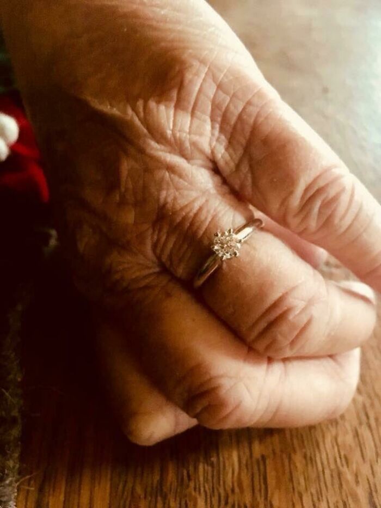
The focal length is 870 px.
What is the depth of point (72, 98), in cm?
19.4
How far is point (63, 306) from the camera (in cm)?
21.9
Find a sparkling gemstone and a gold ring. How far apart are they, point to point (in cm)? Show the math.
Sparkling gemstone: at (226, 244), depth ≈ 18.7 cm
Gold ring: at (225, 248), depth ≈ 18.7 cm
Offset across the image ≈ 0.1 cm
Depth offset = 18.7 - 18.7 = 0.0 cm
Total distance = √(offset across the image² + depth offset²) = √(0.1² + 0.0²) = 0.1 cm
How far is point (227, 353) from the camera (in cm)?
19.0
